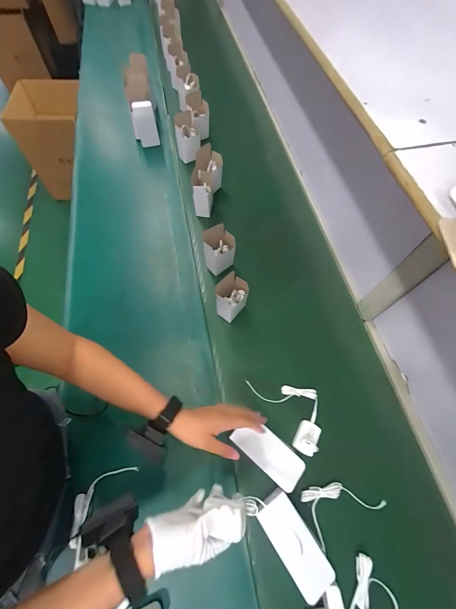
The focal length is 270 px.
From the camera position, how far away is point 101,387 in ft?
1.34

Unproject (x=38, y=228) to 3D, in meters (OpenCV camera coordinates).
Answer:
(-1.322, -0.528, 1.867)

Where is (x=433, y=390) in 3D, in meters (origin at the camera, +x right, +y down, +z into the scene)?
(0.489, 0.205, 0.635)

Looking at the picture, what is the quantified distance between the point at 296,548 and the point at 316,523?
2.64 inches

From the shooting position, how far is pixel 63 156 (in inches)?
64.88

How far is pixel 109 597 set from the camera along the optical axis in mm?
298

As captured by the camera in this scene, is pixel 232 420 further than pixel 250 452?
No

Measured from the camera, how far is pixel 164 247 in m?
0.81

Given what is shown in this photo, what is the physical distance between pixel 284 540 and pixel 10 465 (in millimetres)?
484

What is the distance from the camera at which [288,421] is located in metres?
0.57

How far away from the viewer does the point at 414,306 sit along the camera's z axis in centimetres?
60.2

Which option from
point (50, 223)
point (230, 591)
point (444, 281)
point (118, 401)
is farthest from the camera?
point (50, 223)

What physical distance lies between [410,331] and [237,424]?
0.48m

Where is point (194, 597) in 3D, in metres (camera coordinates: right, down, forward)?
(-0.057, 0.496, 0.453)

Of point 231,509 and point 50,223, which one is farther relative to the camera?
point 50,223

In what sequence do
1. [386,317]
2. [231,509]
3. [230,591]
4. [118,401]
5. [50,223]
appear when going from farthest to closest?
[50,223], [386,317], [230,591], [118,401], [231,509]

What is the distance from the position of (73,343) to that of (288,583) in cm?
56.0

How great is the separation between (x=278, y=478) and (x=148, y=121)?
112.0 centimetres

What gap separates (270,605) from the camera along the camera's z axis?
0.47m

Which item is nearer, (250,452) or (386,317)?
(250,452)

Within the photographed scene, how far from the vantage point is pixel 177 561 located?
13.26 inches

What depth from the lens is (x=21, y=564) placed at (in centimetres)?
37.3

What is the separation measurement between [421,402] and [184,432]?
1.951 feet
